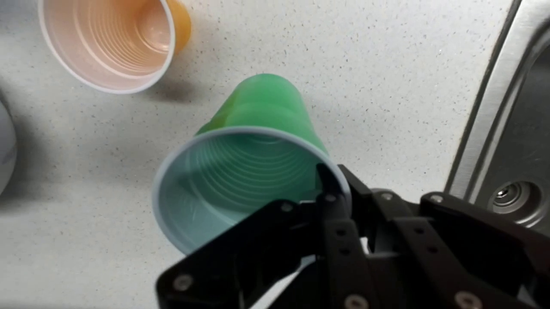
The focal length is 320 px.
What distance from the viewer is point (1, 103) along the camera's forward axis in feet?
1.187

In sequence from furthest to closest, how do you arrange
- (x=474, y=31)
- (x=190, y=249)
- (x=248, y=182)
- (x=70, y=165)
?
1. (x=70, y=165)
2. (x=474, y=31)
3. (x=248, y=182)
4. (x=190, y=249)

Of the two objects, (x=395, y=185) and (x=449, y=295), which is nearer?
(x=449, y=295)

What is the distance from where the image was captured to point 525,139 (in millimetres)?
367

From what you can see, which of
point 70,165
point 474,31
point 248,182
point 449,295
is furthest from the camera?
point 70,165

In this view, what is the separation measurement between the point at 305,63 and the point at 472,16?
17.4 centimetres

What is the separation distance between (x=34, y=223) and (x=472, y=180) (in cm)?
56.6

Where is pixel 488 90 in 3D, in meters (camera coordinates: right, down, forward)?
(0.233, -0.071, 0.348)

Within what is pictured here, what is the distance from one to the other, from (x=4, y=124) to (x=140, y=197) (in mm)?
158

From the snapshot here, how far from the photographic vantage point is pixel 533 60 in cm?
32.9

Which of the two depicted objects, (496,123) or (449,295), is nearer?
(449,295)

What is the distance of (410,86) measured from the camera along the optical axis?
1.148ft

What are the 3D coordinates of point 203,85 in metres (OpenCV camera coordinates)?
(-0.081, -0.078, 0.352)

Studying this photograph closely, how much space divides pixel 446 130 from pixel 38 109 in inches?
18.71

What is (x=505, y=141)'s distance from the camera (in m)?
0.367

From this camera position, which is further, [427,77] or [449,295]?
[427,77]

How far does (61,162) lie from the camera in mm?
390

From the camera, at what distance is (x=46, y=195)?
406 mm

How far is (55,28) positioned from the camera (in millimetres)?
218

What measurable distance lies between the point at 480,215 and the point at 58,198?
1.521ft

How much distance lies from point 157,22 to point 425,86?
0.962 ft

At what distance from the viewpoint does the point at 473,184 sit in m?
0.388

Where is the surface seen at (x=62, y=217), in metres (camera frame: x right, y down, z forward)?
(-0.285, 0.083, 0.418)
